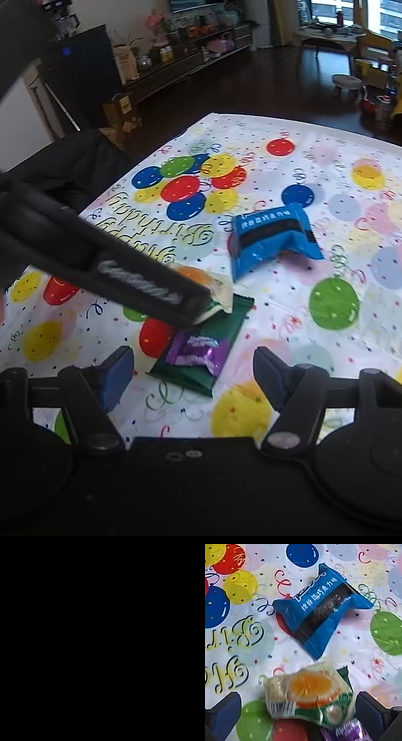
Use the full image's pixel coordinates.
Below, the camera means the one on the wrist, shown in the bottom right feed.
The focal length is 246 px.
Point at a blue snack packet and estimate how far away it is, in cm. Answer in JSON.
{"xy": [322, 607], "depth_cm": 21.3}
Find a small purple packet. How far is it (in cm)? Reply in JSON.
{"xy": [345, 739], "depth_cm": 18.1}
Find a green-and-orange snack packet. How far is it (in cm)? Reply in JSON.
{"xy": [309, 691], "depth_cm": 17.3}
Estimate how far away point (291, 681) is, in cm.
18.1
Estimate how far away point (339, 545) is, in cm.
29.7
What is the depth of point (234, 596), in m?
0.25
